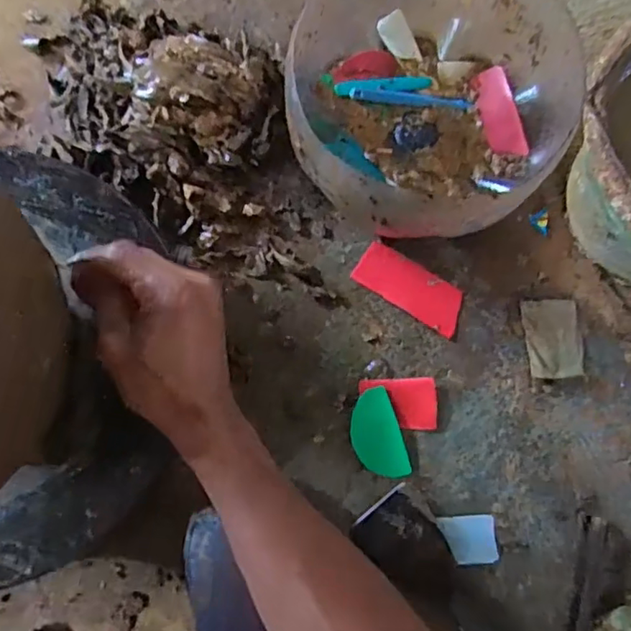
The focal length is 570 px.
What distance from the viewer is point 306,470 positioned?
532mm

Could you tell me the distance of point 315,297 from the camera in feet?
1.810

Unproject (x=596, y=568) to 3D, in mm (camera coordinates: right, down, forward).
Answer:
(251, 226, 514)

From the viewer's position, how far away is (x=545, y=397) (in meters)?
0.544

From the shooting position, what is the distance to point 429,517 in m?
0.516

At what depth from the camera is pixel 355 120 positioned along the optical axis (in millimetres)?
573

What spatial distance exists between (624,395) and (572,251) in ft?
0.488

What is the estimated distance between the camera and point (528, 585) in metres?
0.512

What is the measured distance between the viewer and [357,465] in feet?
1.731

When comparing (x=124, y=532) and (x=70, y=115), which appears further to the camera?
(x=70, y=115)

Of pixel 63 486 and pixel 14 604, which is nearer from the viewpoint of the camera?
pixel 63 486

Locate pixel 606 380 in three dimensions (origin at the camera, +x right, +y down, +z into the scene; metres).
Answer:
(0.280, 0.062, 0.551)

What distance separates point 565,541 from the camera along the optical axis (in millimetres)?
519

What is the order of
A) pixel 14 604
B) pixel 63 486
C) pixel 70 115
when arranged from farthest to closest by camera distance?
pixel 70 115, pixel 14 604, pixel 63 486

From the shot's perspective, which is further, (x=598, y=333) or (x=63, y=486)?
(x=598, y=333)

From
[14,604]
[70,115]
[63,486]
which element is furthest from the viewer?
[70,115]

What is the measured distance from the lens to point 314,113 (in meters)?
0.563

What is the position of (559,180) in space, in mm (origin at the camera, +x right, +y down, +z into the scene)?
(249, -137, 585)

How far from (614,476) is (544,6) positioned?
43.5 centimetres

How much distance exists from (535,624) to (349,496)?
0.197 metres

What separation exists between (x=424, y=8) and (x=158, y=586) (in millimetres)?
612

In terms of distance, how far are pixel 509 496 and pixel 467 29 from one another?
459mm

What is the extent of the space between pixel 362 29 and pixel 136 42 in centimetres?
22.2
